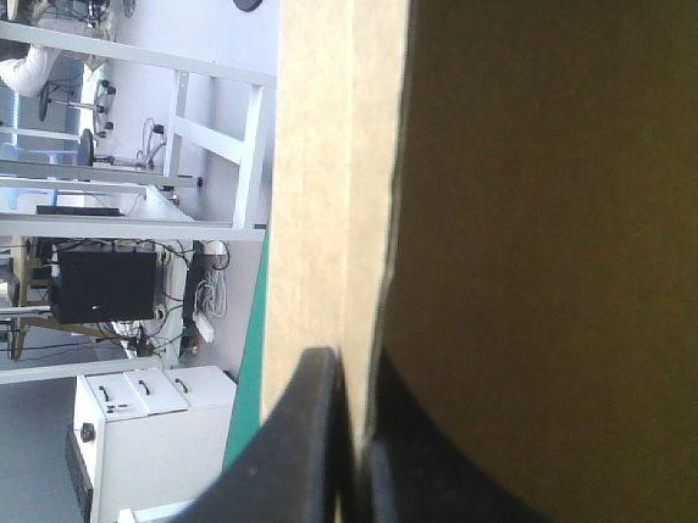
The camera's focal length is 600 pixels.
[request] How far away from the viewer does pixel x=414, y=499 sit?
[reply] 0.07m.
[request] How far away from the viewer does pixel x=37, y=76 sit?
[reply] 3.34m.
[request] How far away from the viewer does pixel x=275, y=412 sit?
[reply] 0.09m.
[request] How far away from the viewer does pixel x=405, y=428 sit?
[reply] 0.09m.
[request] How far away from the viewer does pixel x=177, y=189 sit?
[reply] 2.69m.
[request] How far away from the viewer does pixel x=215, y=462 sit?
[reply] 2.11m.
